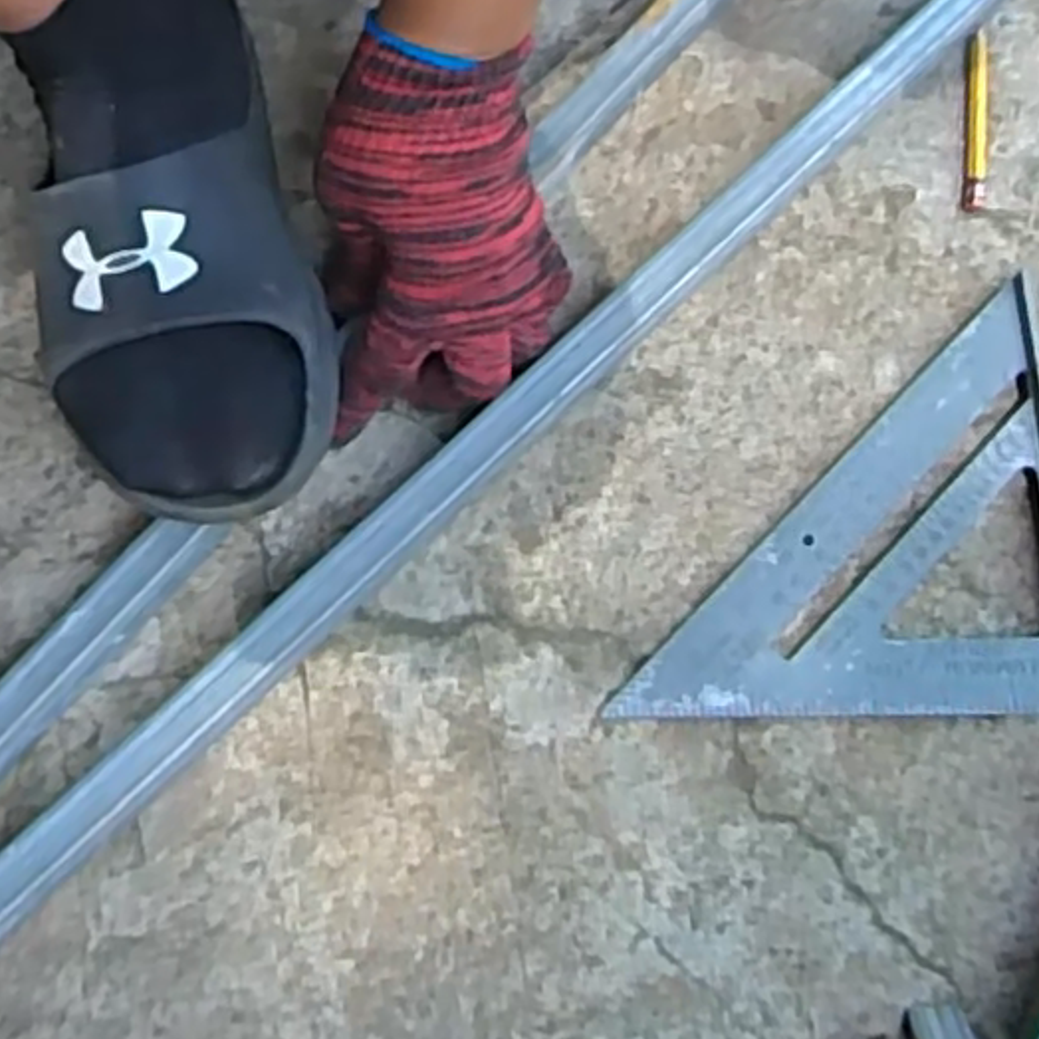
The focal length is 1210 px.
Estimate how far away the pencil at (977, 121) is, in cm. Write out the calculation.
Opposite edges: (979, 30), (974, 213)
Actual size across the line of sight ≈ 8.4 cm
Size in pixels = √((979 − 974)² + (213 − 30)²) = 183 px
Depth = focal length × actual size ÷ size in pixels = 1210 × 8.4 ÷ 183 = 55.5 cm
